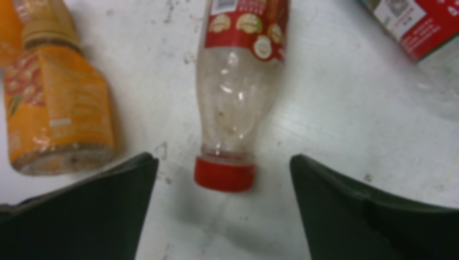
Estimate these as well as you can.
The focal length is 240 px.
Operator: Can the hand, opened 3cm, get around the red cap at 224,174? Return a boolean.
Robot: true
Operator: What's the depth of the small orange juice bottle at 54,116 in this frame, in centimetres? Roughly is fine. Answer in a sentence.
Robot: The small orange juice bottle at 54,116 has a depth from the camera of 15cm.
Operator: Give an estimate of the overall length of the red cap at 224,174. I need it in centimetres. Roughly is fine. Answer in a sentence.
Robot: The physical length of the red cap at 224,174 comes to roughly 4cm.
